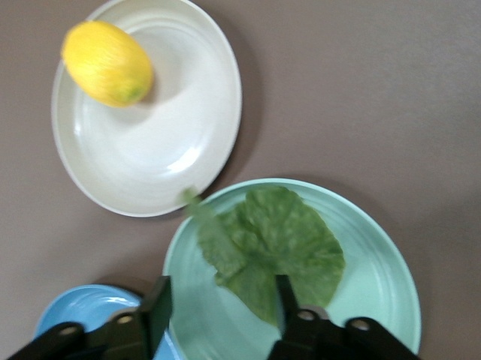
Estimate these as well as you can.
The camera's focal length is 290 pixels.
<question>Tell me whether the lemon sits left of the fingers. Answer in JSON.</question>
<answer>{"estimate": true}</answer>
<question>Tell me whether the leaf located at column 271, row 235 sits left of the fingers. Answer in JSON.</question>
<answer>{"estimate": false}</answer>
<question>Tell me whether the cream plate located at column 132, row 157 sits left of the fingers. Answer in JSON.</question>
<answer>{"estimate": true}</answer>
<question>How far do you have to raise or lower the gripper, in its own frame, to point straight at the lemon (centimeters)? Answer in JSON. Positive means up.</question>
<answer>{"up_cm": 14.5}</answer>
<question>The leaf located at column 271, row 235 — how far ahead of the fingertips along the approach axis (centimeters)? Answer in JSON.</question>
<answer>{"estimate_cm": 6.5}</answer>
